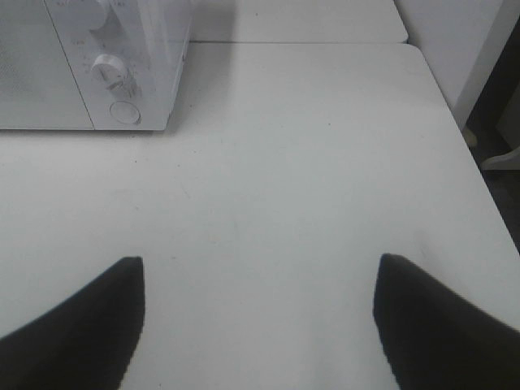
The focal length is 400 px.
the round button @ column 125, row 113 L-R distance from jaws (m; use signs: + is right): -0.160
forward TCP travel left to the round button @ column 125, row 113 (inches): 16.1
